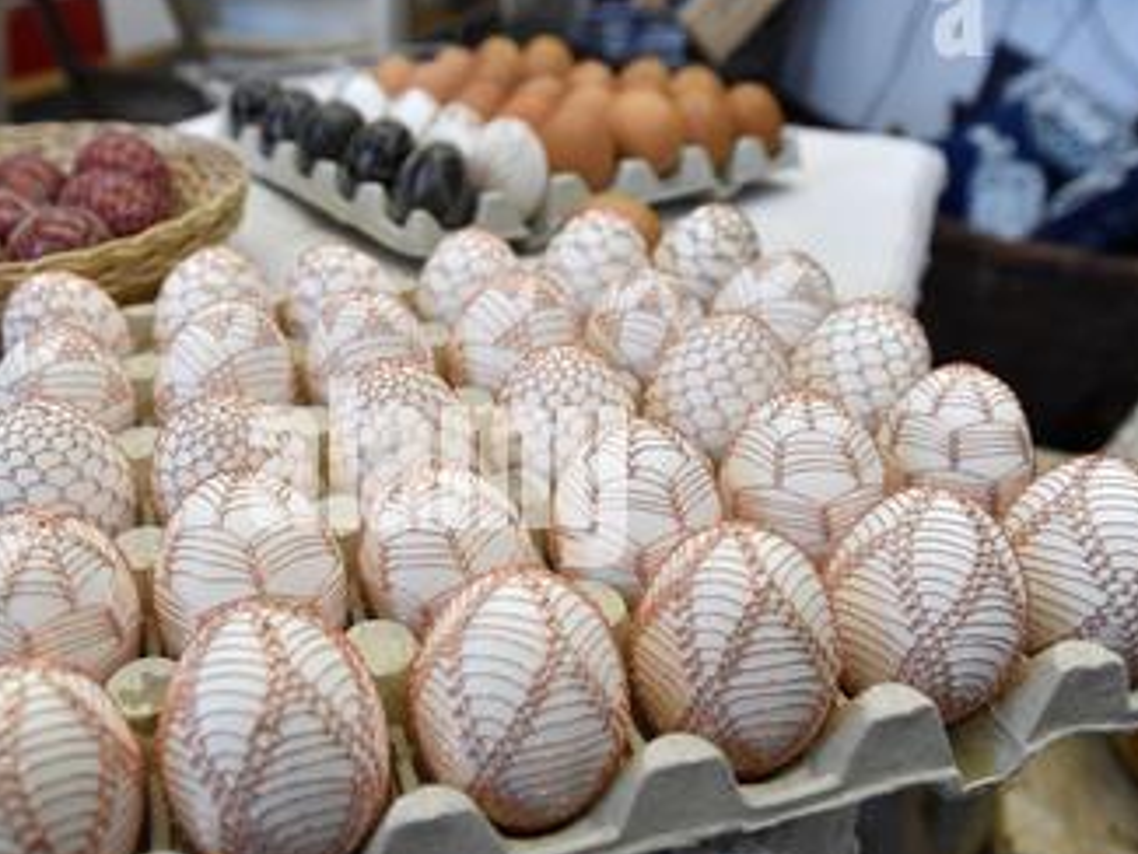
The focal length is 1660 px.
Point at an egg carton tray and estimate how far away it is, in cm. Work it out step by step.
Position in the image: (495, 204)
Edges: (257, 176), (796, 162)
Span in pixels = √((796 - 257)² + (176 - 162)²) = 539 px
True span ≈ 29.6 cm
Distance from the camera = focal length × true span / span in pixels = 1660 × 29.6 / 539 = 91.2 cm
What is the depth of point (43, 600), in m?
0.539
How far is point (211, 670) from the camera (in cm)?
50.3
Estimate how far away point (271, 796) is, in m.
0.491
